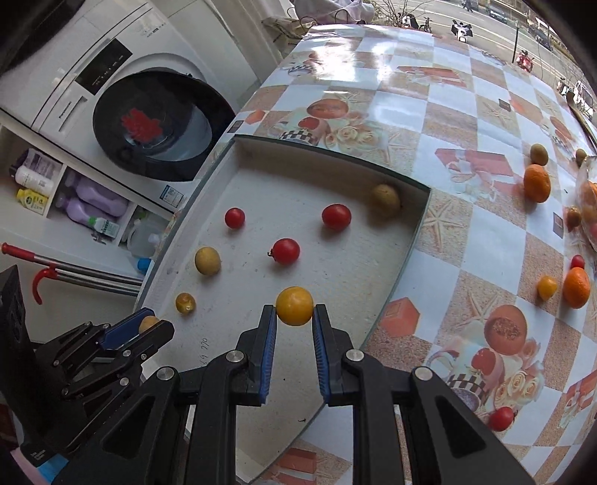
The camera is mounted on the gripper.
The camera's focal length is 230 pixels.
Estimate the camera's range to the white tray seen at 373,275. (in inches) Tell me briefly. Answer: It's roughly 6.7 inches from the lens.
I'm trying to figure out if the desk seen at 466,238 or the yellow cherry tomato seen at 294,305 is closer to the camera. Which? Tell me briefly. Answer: The yellow cherry tomato is closer.
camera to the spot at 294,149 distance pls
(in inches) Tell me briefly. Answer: Estimated at 7.9 inches.
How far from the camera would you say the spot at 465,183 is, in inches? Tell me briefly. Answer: Roughly 6.4 inches.
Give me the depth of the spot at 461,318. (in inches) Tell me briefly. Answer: Looks like 5.5 inches.
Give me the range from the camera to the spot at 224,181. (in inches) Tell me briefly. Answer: Close to 9.7 inches.
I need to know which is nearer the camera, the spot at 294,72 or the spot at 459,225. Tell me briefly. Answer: That would be the spot at 459,225.
